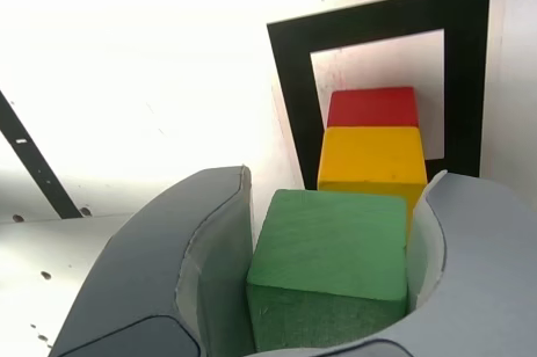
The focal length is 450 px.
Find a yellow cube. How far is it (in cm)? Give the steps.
Location: (377, 160)
Opposite edges: (322, 156), (425, 173)
Span in pixels = sqrt((425 - 322)^2 + (173 - 156)^2) = 104 px
Physical span: about 4.0 cm
Depth = focal length * physical span / span in pixels = 450 * 4.0 / 104 = 17.3 cm
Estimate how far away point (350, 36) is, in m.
0.213
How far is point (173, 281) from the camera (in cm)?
8.1
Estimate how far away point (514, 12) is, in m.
0.193
